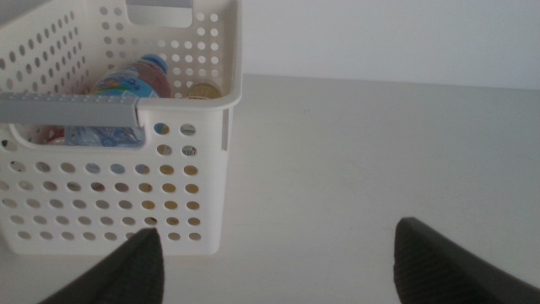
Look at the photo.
The blue cap, relative to the gripper: left side or right side?
left

Does reaching the bottle @ (x=137, y=80) mean moving the hand left or right?
left

Tell me the along-axis distance from the gripper's tips to the bottle @ (x=137, y=80). (in centimeters)
approximately 23.2 cm

